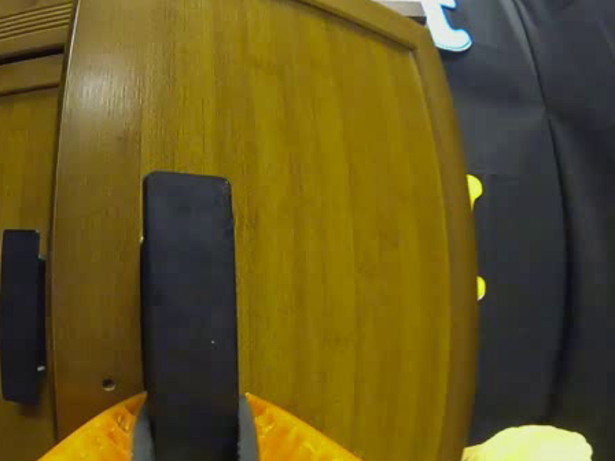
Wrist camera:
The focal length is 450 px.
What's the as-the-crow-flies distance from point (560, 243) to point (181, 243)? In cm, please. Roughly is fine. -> 111 centimeters
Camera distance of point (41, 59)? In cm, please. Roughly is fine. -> 31 centimeters
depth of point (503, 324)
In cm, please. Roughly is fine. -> 96 centimeters
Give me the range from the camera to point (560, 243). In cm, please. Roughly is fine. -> 100 centimeters
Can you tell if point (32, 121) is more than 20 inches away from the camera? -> no
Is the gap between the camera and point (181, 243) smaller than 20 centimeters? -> yes
